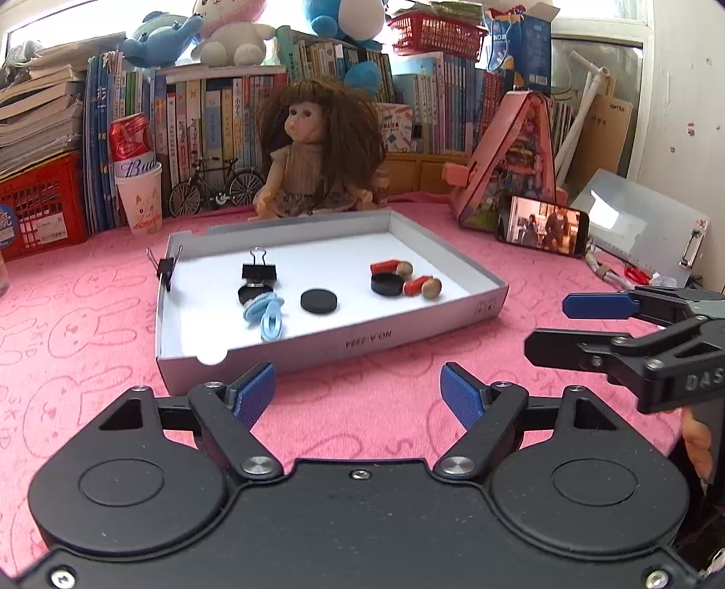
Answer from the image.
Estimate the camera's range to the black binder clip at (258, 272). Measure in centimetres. Depth: 32.0 cm.
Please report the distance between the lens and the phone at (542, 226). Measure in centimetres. Close to 48.2 cm.
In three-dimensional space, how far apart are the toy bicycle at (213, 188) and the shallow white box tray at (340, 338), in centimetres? 42.3 cm
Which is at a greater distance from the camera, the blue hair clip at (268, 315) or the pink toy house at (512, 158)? The more distant is the pink toy house.
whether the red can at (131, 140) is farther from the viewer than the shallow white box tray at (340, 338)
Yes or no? yes
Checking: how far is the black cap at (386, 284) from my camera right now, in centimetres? Its depth is about 33.5 cm.
